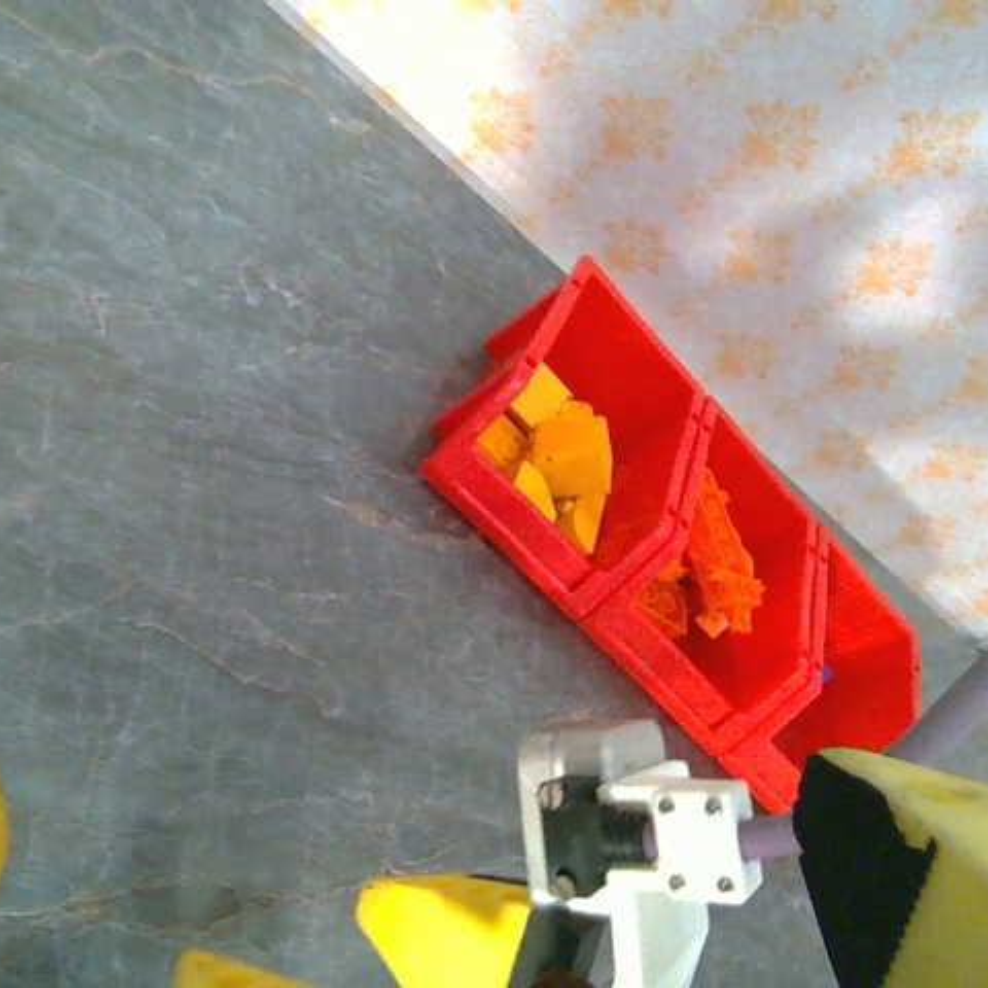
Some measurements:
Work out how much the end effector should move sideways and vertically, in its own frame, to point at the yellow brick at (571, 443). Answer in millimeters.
Shift 97 mm to the right and 99 mm down.
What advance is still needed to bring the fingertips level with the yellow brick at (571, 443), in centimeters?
Roughly 35.2 cm ahead of the tips.
